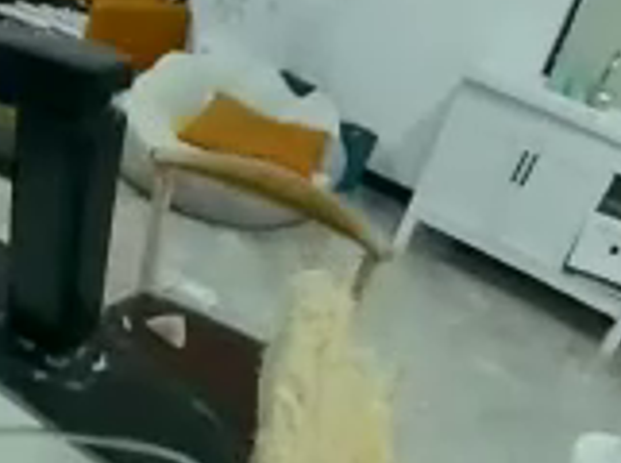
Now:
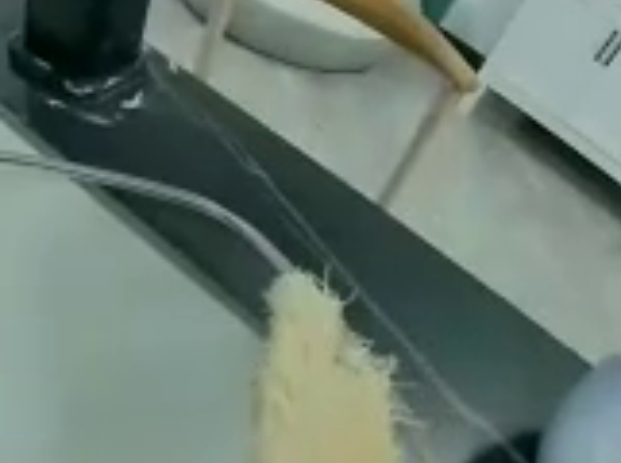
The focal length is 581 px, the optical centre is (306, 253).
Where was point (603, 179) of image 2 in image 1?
[541, 287]
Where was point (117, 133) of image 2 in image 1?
[93, 396]
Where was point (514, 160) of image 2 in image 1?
[455, 284]
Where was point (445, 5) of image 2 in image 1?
[368, 148]
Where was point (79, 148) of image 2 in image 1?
[65, 416]
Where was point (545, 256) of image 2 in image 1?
[498, 373]
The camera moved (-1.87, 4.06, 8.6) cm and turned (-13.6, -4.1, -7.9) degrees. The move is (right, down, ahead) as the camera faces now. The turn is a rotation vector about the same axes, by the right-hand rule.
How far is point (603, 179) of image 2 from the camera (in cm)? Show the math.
Match in image 1: (541, 287)
Lens distortion: too large to triangulate
Depth ≈ 223.5 cm
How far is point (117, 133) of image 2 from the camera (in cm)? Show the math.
Match in image 1: (93, 396)
Lens distortion: too large to triangulate
Depth ≈ 24.8 cm
